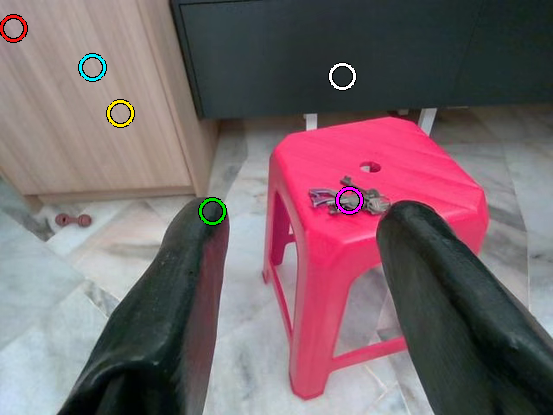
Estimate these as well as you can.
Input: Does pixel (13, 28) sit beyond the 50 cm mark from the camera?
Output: yes
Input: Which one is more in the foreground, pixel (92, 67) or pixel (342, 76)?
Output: pixel (92, 67)
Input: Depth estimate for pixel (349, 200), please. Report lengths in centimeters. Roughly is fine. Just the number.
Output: 46
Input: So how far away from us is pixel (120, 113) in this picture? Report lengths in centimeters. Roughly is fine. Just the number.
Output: 89
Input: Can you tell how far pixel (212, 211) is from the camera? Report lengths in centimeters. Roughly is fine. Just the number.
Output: 10
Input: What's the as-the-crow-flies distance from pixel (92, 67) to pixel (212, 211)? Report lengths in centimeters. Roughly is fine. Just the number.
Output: 89
